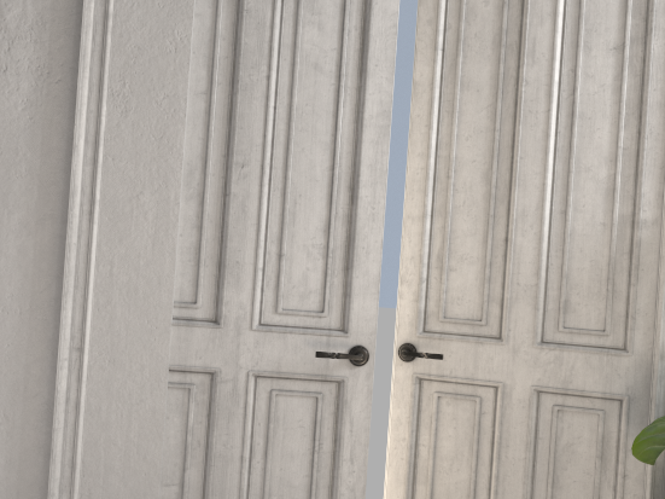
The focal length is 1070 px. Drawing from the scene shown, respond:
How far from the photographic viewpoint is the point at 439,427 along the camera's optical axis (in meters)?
4.46

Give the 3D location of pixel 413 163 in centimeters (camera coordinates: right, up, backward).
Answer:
(34, 36, -453)

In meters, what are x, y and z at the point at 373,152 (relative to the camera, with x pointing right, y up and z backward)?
(0.16, 0.37, -4.14)

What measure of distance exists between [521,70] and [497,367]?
1.21 metres

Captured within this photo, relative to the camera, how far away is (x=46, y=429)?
4030mm

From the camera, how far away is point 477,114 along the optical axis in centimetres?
447

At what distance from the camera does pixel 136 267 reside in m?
4.06

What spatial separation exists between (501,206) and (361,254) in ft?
2.23

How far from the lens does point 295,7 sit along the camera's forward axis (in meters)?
4.15

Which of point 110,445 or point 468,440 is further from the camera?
point 468,440

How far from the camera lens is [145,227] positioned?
160 inches

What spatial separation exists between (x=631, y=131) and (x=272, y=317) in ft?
5.22

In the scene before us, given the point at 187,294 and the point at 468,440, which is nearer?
the point at 187,294

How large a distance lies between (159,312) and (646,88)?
2079 mm

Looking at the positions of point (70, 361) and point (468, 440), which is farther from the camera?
point (468, 440)

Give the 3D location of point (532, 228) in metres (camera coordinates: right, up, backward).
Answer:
(0.81, 0.08, -4.35)

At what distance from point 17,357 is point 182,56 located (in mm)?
1306

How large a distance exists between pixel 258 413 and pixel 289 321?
372 millimetres

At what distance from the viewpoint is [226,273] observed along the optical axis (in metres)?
4.09

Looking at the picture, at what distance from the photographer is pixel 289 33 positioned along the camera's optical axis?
4147 millimetres

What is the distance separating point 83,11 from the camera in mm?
4015
